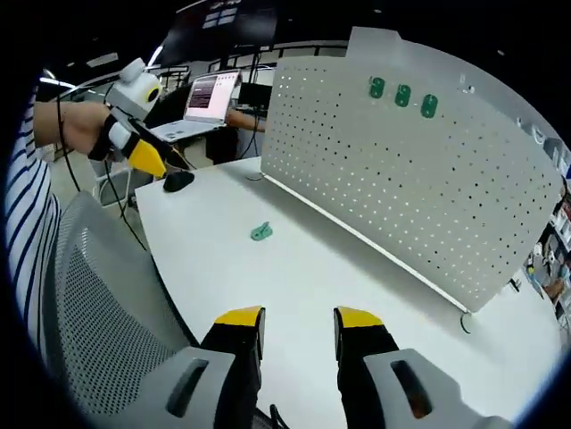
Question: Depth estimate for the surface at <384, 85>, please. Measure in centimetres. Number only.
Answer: 25.5

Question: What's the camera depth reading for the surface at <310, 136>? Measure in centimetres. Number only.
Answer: 41.1

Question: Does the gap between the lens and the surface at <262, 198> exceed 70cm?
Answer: No.

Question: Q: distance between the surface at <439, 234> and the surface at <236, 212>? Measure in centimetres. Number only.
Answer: 42.4

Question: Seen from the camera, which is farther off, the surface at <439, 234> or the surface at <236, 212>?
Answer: surface at <236, 212>

